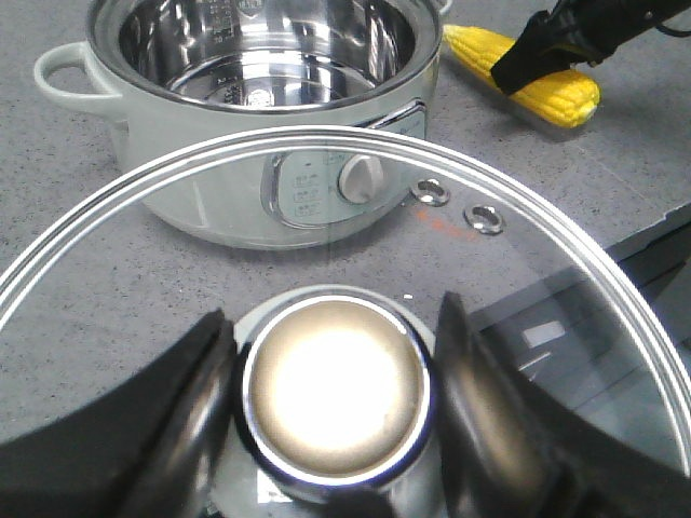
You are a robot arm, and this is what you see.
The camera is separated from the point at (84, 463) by 0.065 m.
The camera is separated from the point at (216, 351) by 0.103 m.
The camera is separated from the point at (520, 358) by 0.369 m.
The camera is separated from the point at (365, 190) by 0.339 m.
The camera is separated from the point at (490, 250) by 0.416 m.
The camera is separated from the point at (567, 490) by 0.067 m.
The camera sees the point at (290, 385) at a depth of 0.106 m.
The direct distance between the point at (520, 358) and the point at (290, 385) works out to 0.299 m.
